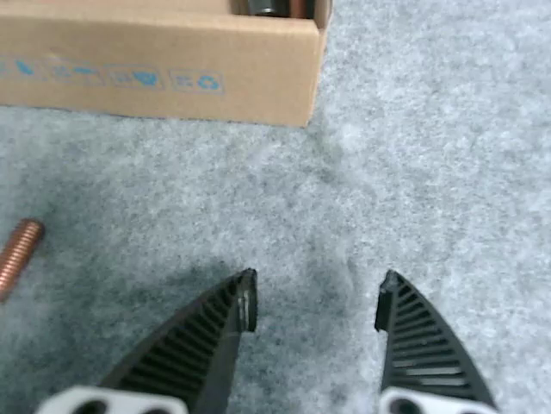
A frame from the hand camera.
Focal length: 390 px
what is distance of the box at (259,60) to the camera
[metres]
~0.129 metres
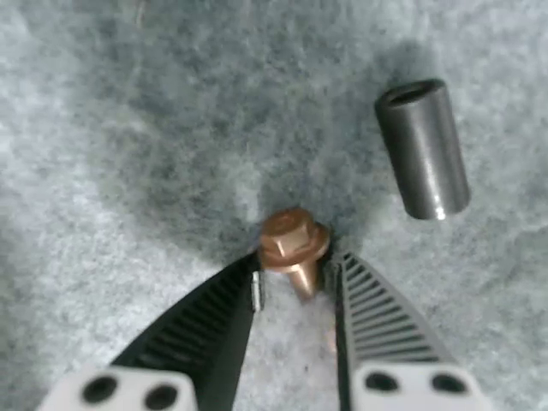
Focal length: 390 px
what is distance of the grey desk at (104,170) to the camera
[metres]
~0.100 metres
